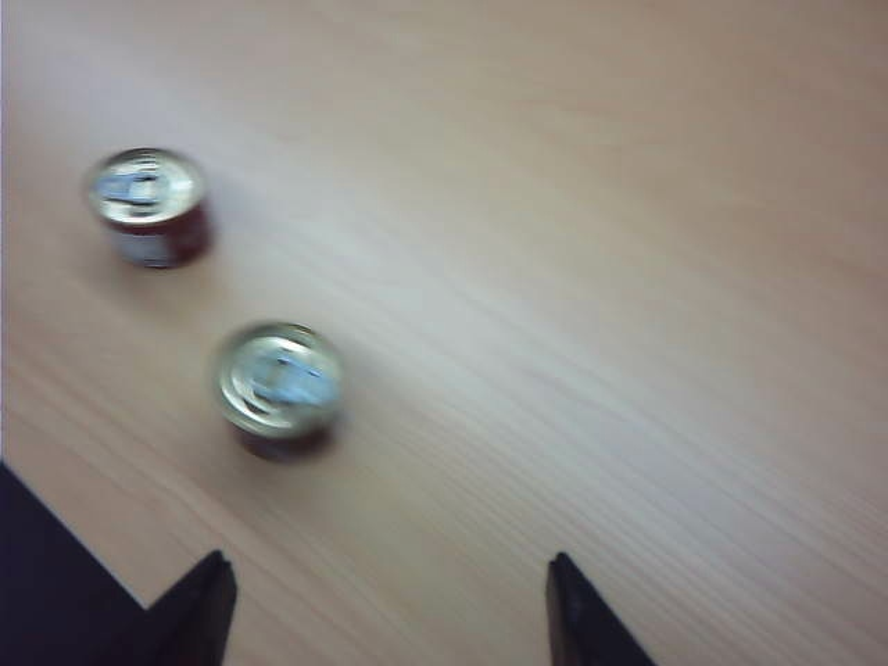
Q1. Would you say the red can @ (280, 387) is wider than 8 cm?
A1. No

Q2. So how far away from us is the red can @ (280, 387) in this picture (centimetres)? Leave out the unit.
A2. 26.4

